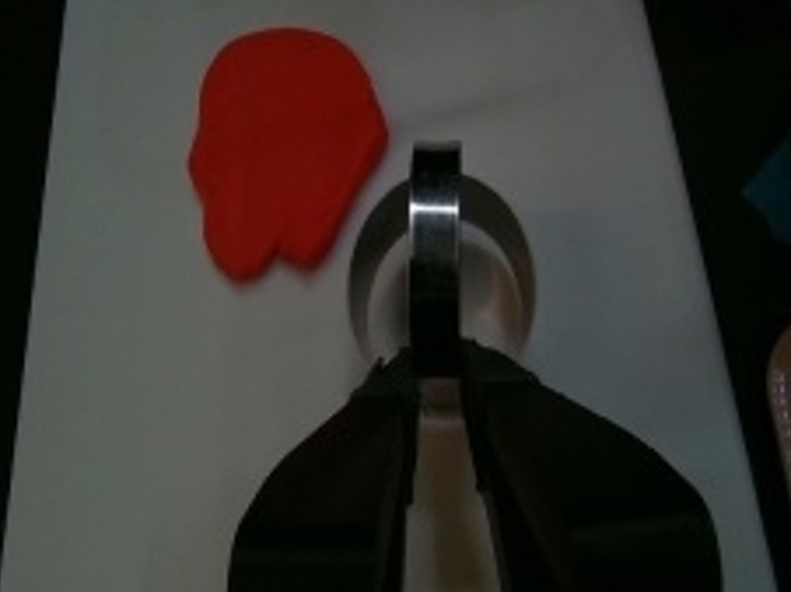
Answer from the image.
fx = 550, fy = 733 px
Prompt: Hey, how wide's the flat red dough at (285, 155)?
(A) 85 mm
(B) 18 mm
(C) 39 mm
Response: (A)

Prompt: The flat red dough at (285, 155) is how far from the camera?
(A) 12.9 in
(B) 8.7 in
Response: (B)

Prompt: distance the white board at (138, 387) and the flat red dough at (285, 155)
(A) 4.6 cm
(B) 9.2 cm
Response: (B)

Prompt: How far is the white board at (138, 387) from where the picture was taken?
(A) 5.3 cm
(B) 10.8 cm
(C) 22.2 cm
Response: (C)

